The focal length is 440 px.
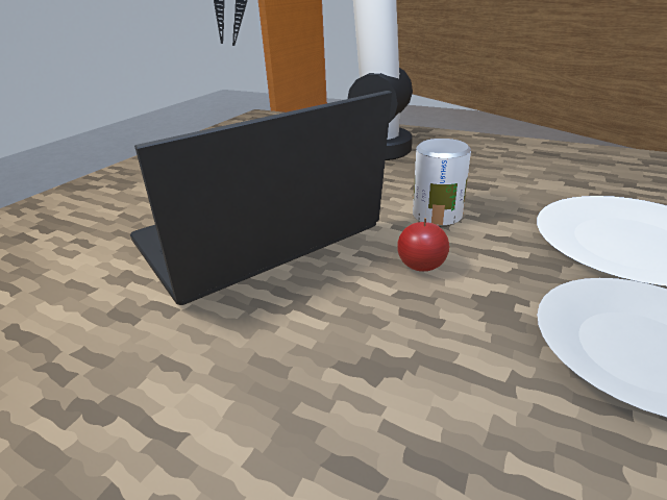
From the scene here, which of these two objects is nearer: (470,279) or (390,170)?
(470,279)

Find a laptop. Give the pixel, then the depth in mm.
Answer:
[261, 193], 488 mm

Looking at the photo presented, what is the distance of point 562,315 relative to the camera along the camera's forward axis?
0.45 m

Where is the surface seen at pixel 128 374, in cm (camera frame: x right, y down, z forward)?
(-19.5, 11.9, 41.7)

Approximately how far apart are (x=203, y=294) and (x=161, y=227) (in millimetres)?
108

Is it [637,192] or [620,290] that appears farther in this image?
[637,192]

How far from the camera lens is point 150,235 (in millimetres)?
624

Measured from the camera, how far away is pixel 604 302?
1.522 ft

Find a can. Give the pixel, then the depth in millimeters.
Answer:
(441, 180), 595 millimeters

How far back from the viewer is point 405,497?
0.31 metres

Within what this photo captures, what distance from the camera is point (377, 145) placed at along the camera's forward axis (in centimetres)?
56.1

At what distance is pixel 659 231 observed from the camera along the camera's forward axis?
59.1 cm

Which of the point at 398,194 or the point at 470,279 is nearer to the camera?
the point at 470,279

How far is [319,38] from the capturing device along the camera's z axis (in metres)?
2.33

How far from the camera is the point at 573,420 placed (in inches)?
13.95

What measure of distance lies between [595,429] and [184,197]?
41.4cm

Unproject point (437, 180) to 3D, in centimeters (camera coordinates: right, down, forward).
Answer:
(14.1, -9.4, 59.7)

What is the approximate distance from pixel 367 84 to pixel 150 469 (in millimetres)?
707

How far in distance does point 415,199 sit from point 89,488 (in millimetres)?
503
